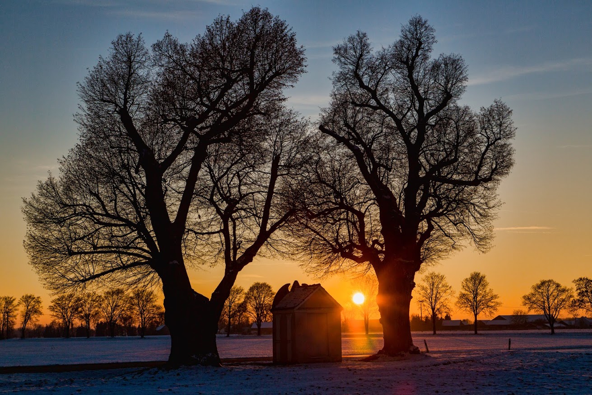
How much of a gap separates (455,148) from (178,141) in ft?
49.0

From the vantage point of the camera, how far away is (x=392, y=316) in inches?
1075

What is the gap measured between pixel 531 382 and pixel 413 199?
41.3ft

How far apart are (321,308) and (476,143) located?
12831 millimetres

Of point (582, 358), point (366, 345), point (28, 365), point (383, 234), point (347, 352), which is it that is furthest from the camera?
point (366, 345)

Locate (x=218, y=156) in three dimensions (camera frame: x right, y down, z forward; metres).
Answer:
(-4.04, -2.13, 26.67)

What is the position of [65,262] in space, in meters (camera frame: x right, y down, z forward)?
(-11.13, 3.15, 24.70)

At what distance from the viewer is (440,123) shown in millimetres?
29141

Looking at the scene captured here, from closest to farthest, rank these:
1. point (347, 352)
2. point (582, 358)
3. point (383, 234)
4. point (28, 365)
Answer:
1. point (582, 358)
2. point (383, 234)
3. point (28, 365)
4. point (347, 352)

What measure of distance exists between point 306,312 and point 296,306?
795 millimetres

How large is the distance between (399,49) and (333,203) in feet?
31.5

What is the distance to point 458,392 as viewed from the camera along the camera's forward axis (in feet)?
49.6

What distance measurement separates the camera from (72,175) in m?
25.3

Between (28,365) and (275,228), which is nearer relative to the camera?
(275,228)

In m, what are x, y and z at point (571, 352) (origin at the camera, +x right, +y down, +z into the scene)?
(14.56, 8.16, 27.03)

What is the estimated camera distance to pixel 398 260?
1083 inches

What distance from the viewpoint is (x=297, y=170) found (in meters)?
27.7

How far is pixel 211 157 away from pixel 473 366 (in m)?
15.9

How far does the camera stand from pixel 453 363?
76.5 ft

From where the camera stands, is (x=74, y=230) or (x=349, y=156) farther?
(x=349, y=156)

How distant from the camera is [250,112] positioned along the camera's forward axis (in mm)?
25375

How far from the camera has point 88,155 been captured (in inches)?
1001

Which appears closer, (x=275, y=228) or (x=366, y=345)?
(x=275, y=228)
